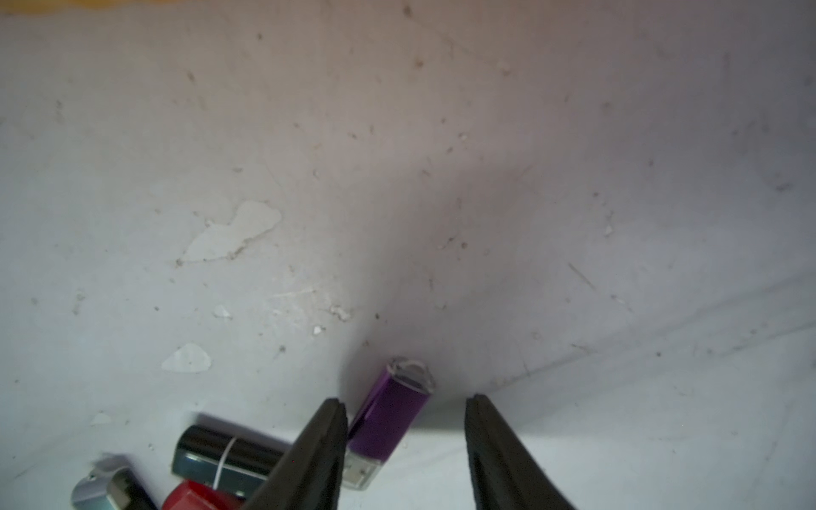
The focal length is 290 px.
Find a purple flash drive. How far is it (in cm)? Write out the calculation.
Pixel: (403, 388)
Edges: (360, 408), (402, 437)
Span in the image = √((402 − 360)² + (437 − 408)²) = 51 px
True span ≈ 1.7 cm
Depth = focal length × true span ÷ span in the image = 290 × 1.7 ÷ 51 = 9.7 cm
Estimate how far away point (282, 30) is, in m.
0.07
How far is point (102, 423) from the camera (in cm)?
11.0
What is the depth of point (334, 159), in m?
0.08
